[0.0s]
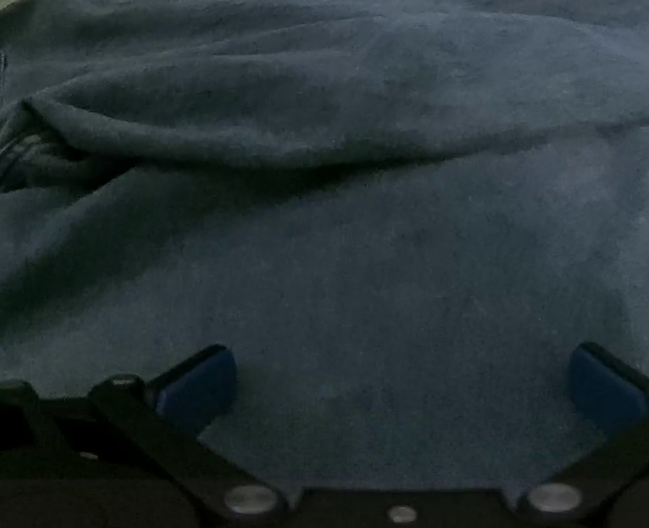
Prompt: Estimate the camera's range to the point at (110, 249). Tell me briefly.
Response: Looks like 0.165 meters.

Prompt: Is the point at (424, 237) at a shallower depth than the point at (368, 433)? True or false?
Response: False.

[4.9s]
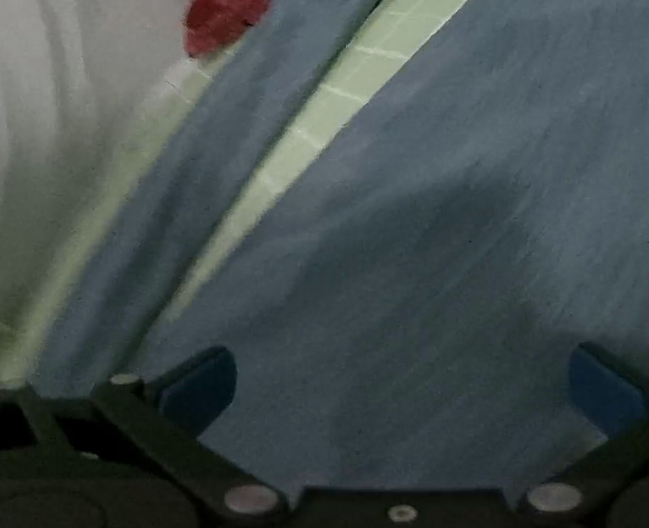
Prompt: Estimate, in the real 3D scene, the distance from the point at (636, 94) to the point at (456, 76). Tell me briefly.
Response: Somewhere around 0.100 meters.

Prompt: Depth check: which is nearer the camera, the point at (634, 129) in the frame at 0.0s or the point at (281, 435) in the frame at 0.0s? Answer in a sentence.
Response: The point at (281, 435) in the frame at 0.0s is in front.

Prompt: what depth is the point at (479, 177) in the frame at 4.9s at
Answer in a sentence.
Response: The point at (479, 177) in the frame at 4.9s sits about 0.203 meters away.

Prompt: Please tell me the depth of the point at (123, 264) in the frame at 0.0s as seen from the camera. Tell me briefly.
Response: Somewhere near 0.165 meters.

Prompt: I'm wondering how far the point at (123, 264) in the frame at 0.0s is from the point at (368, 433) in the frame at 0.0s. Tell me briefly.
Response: Straight line: 0.097 meters.

